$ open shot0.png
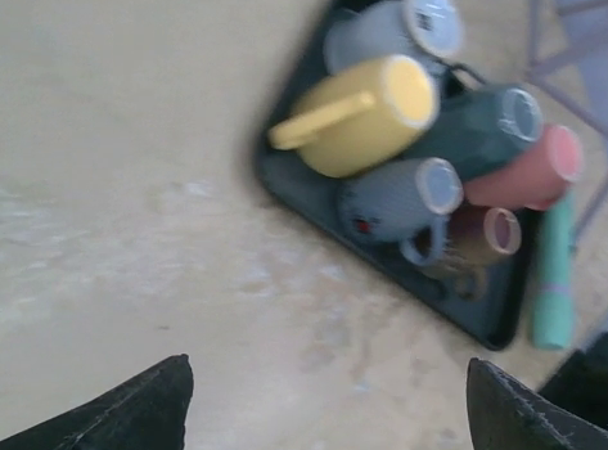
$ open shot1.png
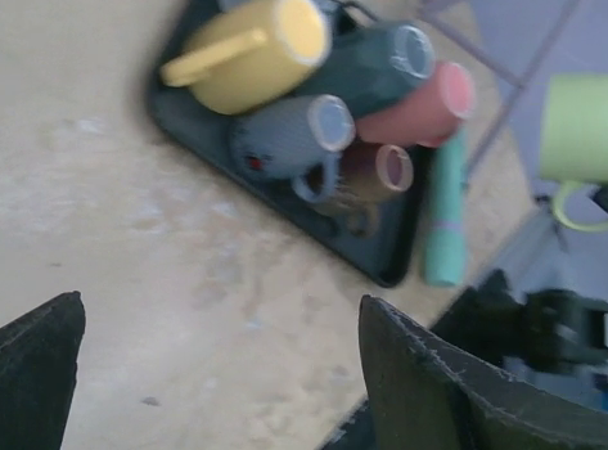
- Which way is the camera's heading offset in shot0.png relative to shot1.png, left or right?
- Left.
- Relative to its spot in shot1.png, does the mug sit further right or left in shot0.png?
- Right.
